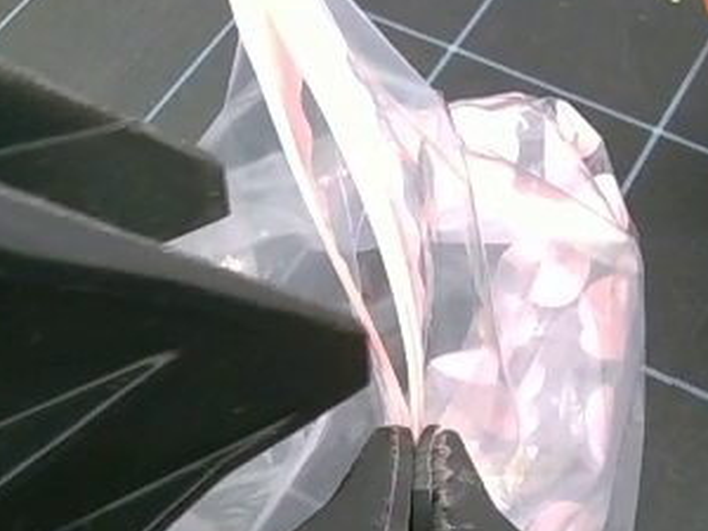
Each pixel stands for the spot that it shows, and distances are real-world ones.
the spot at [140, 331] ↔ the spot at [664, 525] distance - 10.1 inches.
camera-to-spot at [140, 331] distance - 4.6 inches.
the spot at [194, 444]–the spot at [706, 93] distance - 13.7 inches.
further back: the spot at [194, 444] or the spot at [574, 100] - The spot at [574, 100].
